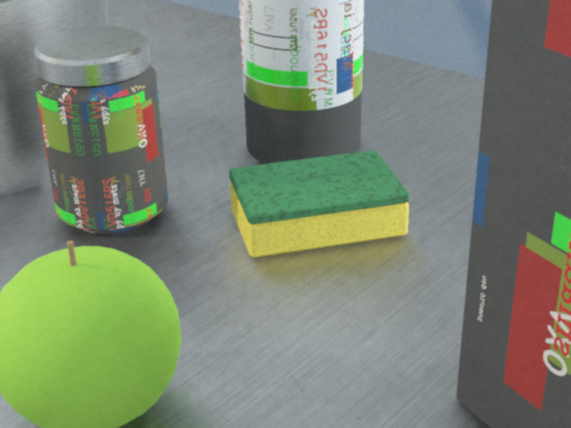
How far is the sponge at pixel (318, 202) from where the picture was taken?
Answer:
That's 47.9 cm.
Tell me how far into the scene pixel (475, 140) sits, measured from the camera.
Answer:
Estimated at 60.5 cm.
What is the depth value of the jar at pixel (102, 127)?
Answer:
It's about 47.2 cm away.
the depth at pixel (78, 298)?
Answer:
I'd estimate 33.6 cm.
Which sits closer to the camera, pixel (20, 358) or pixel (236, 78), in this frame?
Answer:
Pixel (20, 358), it seems.
